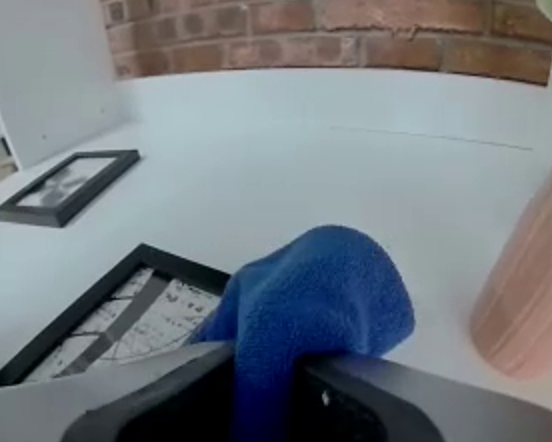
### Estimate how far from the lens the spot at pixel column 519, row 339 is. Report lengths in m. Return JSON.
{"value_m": 0.108}

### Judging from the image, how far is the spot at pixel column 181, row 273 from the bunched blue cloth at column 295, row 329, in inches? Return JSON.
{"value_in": 4.2}

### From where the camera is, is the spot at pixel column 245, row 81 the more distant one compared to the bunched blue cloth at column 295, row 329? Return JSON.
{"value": true}

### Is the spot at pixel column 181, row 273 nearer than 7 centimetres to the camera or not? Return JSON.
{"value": false}

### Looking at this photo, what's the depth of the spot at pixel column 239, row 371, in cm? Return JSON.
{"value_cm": 9.2}

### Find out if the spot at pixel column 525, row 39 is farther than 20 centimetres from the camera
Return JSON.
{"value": true}

